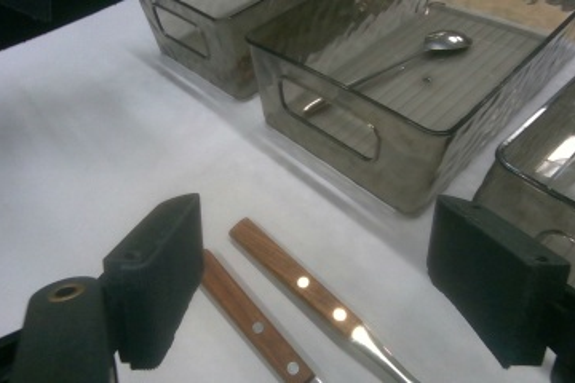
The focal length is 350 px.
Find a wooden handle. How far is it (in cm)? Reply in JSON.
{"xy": [219, 283], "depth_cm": 20.2}
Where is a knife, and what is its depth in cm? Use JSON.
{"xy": [254, 241], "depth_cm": 21.6}
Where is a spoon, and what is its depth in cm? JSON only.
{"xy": [443, 40], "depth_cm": 32.9}
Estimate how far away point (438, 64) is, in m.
0.32
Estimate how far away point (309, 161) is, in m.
0.27
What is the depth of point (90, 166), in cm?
28.7
